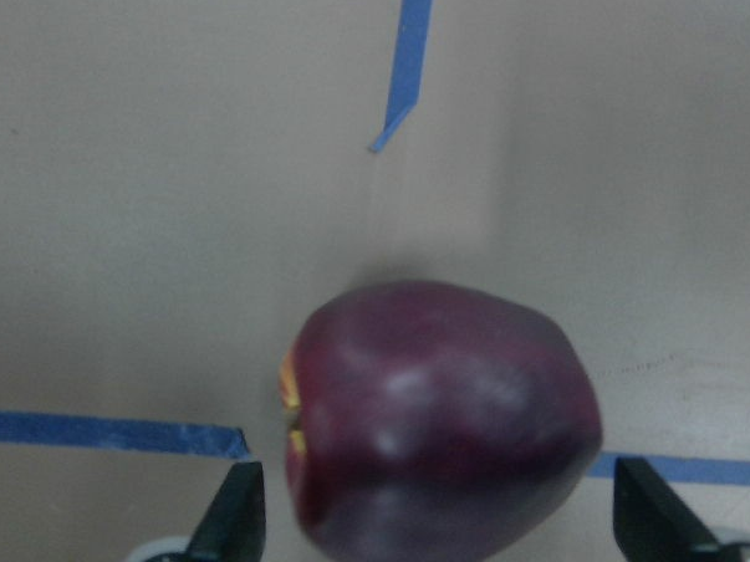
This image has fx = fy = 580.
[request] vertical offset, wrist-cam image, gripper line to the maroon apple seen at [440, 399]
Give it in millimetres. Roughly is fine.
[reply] Roughly 27 millimeters up.
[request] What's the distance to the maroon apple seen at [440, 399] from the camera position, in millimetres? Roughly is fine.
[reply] Close to 139 millimeters.
